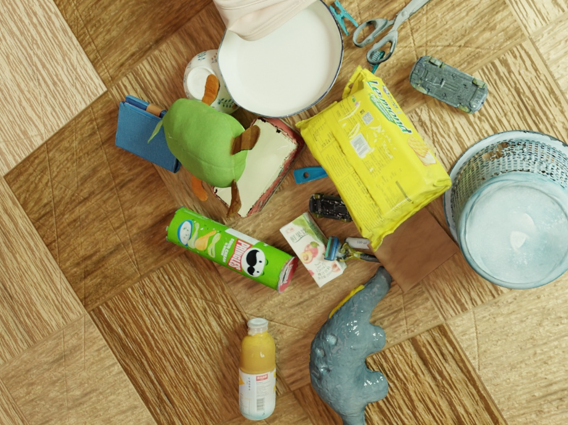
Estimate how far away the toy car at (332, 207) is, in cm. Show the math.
Edge pixels: (308, 209), (351, 215)
Real size ≈ 7.2 cm
Apparent size = √((351 - 308)² + (215 - 209)²) = 43 px
Focal length ≈ 570 px
Depth = focal length × real size / apparent size = 570 × 7.2 / 43 = 95.4 cm
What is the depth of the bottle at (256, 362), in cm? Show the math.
Edge pixels: (257, 317), (256, 420)
Real size ≈ 19.1 cm
Apparent size = √((257 - 256)² + (420 - 317)²) = 103 px
Depth = focal length × real size / apparent size = 570 × 19.1 / 103 = 105.7 cm
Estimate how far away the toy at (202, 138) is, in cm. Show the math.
Edge pixels: (148, 105), (238, 213)
Real size ≈ 22.5 cm
Apparent size = √((238 - 148)² + (213 - 105)²) = 141 px
Depth = focal length × real size / apparent size = 570 × 22.5 / 141 = 91.0 cm
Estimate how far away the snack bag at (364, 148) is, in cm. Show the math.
Edge pixels: (332, 103), (413, 215)
Real size ≈ 21.0 cm
Apparent size = √((413 - 332)² + (215 - 103)²) = 138 px
Depth = focal length × real size / apparent size = 570 × 21.0 / 138 = 86.7 cm
